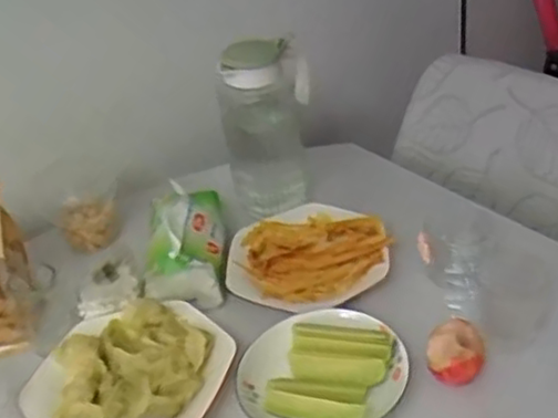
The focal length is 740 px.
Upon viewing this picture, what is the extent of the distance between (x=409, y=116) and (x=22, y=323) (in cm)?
62.7

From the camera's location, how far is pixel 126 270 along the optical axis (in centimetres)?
93.1

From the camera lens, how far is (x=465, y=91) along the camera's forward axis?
3.653 feet

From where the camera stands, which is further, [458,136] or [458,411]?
[458,136]

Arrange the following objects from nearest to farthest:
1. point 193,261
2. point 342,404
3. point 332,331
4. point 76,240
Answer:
point 342,404 < point 332,331 < point 193,261 < point 76,240

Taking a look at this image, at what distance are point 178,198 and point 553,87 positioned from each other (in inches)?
22.11

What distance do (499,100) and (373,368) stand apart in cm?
50.5

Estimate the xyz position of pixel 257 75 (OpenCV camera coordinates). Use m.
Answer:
(-0.025, -0.178, 1.004)

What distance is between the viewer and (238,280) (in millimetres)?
979

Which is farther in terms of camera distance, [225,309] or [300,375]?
[225,309]

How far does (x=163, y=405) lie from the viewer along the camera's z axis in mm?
804

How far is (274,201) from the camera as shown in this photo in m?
1.12

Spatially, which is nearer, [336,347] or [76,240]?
[336,347]

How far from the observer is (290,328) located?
34.19 inches

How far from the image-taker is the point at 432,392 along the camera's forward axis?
0.81m

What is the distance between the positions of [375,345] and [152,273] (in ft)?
0.97

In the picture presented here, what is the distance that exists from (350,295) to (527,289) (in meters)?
0.22

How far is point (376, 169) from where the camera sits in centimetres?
114.1

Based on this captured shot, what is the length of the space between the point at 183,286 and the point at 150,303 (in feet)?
0.16

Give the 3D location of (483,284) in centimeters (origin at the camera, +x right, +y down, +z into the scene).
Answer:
(22.6, 8.5, 79.7)

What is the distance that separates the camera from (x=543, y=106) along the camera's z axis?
105.4 cm

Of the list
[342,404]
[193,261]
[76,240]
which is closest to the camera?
[342,404]

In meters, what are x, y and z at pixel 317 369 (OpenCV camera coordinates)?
(0.044, 0.173, 0.807)
